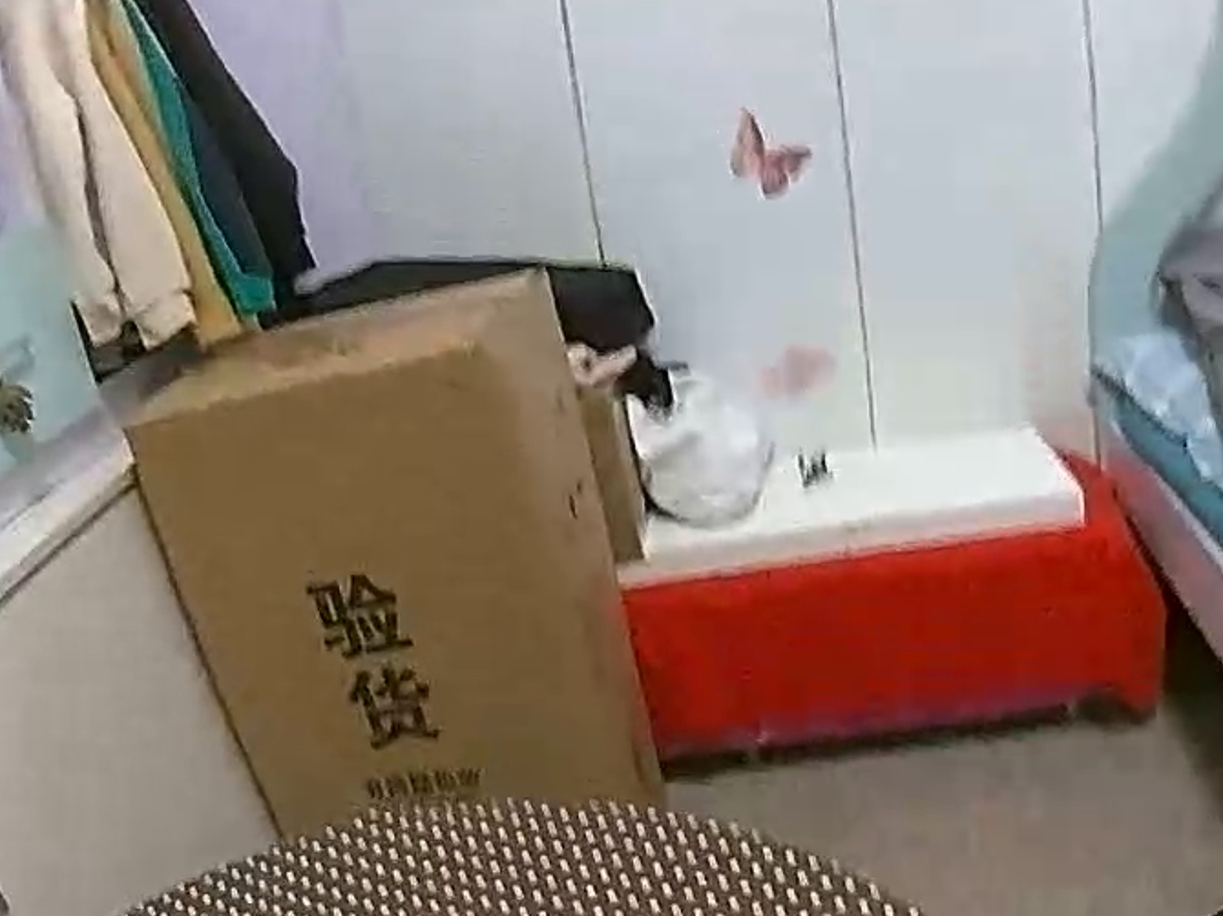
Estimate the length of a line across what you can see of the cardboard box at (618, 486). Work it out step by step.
Physical size ≈ 25.0 cm
Edges: (598, 390), (634, 561)
Size in the image = √((634 - 598)² + (561 - 390)²) = 175 px
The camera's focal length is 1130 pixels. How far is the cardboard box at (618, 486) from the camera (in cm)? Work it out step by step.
Depth = focal length · physical size / size in the image = 1130 · 25.0 / 175 = 161.4 cm
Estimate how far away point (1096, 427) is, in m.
1.81
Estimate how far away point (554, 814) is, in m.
0.58
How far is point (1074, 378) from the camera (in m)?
1.77
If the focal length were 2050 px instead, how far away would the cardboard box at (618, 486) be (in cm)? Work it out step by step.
Depth = focal length · physical size / size in the image = 2050 · 25.0 / 175 = 292.9 cm
